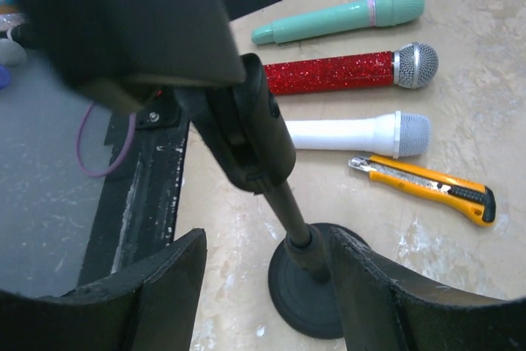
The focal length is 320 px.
To bring the handle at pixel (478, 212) within the gripper's grasp, should the gripper travel toward the camera image's right side?
yes
For a grab at the centre of this view, which way would the grab be too far relative to the handle, left or right?
left
